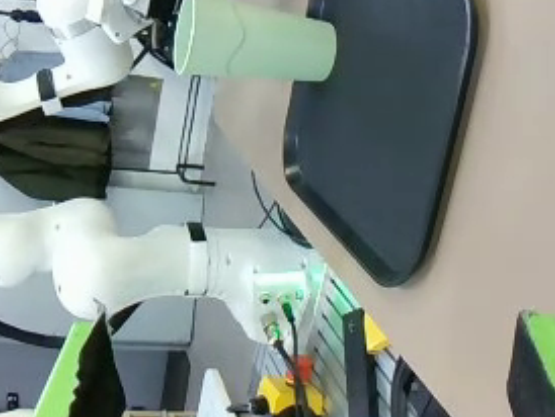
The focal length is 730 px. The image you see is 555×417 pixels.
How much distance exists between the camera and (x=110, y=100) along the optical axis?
14.207 feet

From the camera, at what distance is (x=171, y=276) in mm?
1077

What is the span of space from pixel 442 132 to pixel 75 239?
2.069 feet

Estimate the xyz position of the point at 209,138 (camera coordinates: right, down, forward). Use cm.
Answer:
(-42.4, -43.2, 456.5)

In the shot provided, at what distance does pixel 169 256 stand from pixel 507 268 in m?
0.677

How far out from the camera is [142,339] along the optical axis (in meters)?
4.831

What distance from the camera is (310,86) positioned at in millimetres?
810

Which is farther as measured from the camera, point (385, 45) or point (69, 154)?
point (69, 154)

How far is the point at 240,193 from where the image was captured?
3980 mm

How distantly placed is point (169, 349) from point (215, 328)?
0.796 m

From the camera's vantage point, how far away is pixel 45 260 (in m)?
1.047

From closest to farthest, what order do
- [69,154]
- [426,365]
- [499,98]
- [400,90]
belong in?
[499,98]
[426,365]
[400,90]
[69,154]

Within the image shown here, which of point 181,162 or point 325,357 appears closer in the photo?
point 325,357

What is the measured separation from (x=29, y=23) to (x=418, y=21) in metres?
3.846

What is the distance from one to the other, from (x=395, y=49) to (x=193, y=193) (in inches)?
159.69

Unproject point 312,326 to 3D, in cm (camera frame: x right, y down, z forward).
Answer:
(5.3, 18.1, 111.2)

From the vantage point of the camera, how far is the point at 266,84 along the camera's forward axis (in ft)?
3.175

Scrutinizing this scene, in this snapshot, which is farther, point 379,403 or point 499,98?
point 379,403

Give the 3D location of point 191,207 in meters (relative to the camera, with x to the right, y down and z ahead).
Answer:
(-0.547, -0.002, 4.662)

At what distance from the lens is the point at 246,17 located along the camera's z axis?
0.707m

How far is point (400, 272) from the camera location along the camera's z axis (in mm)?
586

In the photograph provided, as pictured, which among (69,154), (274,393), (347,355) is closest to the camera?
(347,355)

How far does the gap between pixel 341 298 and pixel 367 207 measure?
1.265 feet
